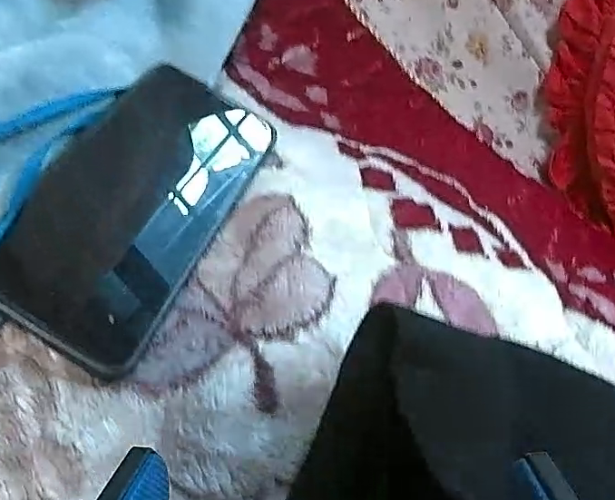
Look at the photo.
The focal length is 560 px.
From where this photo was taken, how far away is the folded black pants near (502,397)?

About 193 millimeters

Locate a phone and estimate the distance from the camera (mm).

(125,220), 220 millimeters

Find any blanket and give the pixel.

(180,383)

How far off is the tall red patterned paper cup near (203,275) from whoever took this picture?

No tall red patterned paper cup in view

